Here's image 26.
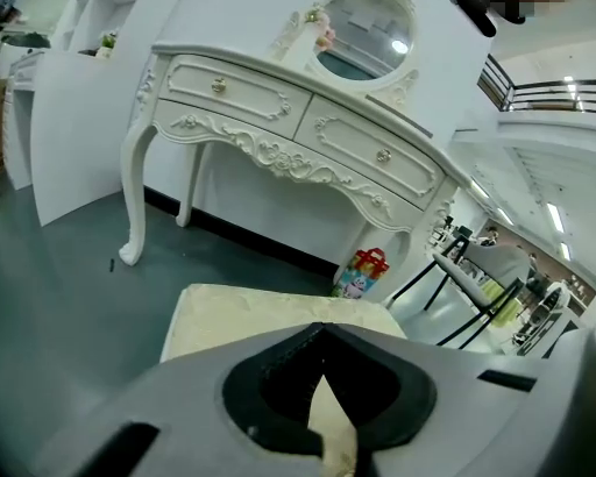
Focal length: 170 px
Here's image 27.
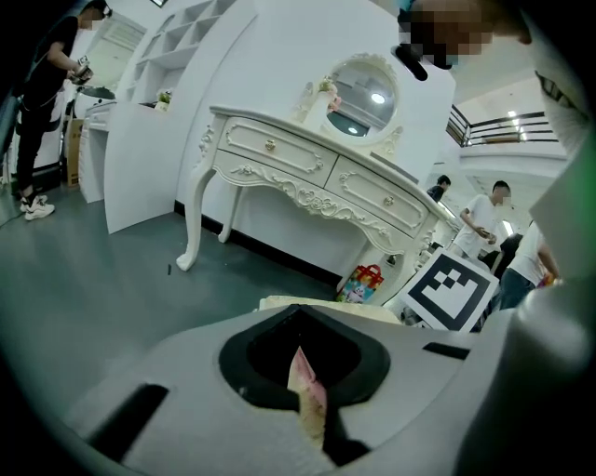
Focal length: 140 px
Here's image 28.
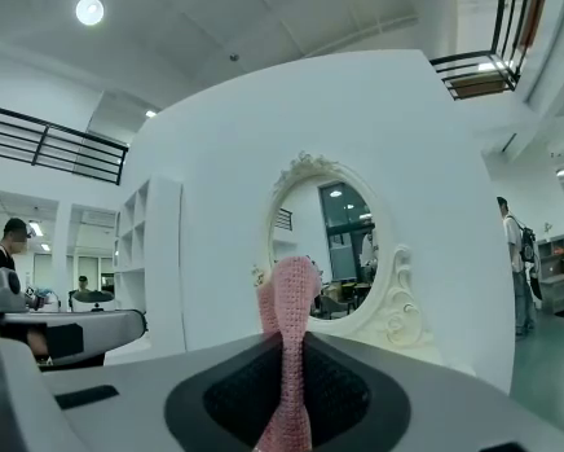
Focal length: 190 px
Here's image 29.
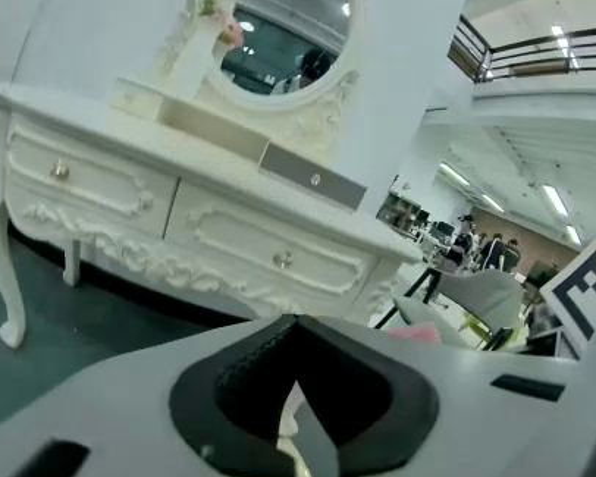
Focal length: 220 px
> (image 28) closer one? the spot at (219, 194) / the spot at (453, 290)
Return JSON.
{"answer": "spot at (453, 290)"}
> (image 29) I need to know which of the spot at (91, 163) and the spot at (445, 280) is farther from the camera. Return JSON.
{"answer": "spot at (445, 280)"}
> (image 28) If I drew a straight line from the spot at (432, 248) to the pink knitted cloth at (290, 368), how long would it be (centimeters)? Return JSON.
{"answer_cm": 60.7}
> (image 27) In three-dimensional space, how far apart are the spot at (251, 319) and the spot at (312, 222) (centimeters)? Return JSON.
{"answer_cm": 83.1}
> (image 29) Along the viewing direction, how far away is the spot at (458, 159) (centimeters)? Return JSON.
{"answer_cm": 396.1}
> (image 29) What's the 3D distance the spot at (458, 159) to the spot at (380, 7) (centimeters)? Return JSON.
{"answer_cm": 479.0}
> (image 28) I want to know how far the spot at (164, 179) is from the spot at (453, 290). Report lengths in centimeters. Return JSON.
{"answer_cm": 168.2}
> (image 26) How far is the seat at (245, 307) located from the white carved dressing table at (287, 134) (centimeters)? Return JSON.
{"answer_cm": 36.0}
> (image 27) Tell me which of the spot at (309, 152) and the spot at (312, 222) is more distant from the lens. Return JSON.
{"answer": "spot at (312, 222)"}
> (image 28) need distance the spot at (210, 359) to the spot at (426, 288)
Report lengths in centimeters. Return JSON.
{"answer_cm": 63.1}
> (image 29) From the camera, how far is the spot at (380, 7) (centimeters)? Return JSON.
{"answer_cm": 49.6}
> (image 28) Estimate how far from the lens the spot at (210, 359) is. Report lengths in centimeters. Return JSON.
{"answer_cm": 6.8}
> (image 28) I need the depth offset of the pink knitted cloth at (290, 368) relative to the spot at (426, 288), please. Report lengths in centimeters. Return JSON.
{"answer_cm": -38.9}
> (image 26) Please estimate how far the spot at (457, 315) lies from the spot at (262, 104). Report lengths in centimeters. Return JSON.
{"answer_cm": 206.4}
